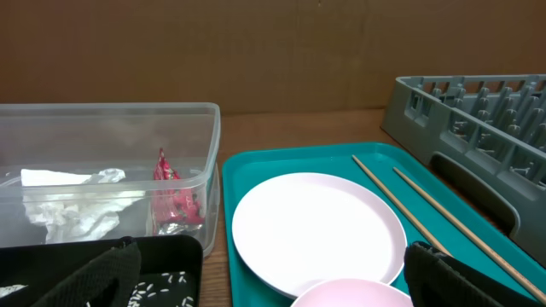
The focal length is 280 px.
Query: Measure the sideways offset of the white plate at (x=319, y=230) from the jaws. Measure in metres.
Result: 0.05 metres right
Query: fingers to the red-and-silver foil wrapper at (x=175, y=204) how far
Measure in metres.
Result: 0.16 metres
Query: tcp to the white plate at (x=319, y=230) along the approach axis, how far
Measure in metres.
Result: 0.18 metres
